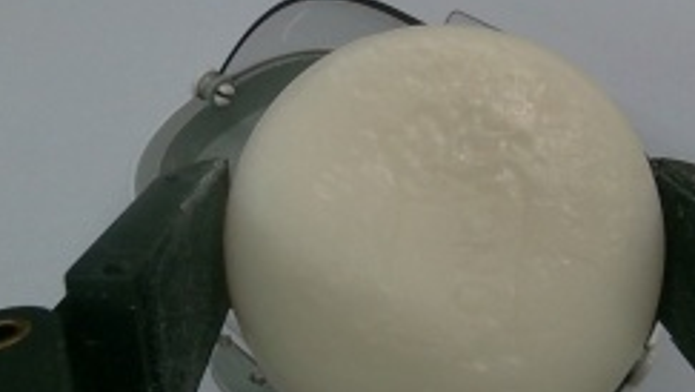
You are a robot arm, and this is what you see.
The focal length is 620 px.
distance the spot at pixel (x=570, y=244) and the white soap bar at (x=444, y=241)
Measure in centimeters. ~1.7 centimeters
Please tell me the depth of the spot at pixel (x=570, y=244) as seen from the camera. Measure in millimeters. ~80 millimeters
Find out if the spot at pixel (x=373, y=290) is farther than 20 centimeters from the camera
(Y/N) N
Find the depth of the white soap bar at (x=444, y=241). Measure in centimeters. ~8.0 centimeters
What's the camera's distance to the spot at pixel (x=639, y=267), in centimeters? ~8.3 centimeters
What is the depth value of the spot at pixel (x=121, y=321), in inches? ~2.6 inches
